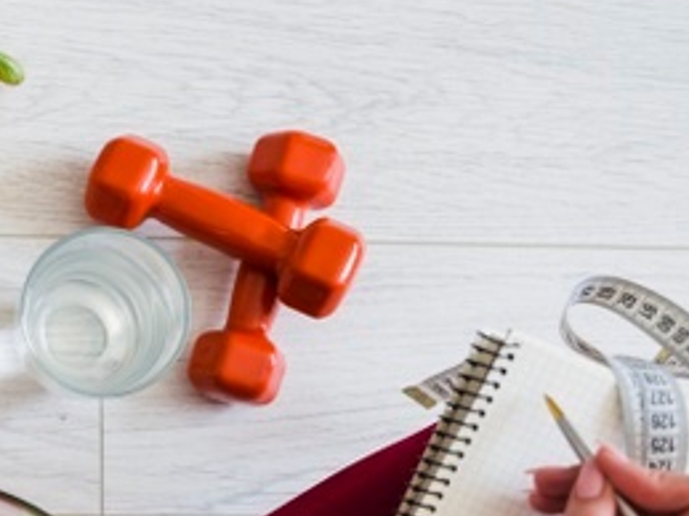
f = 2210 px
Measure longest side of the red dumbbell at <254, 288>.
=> roughly 15 centimetres
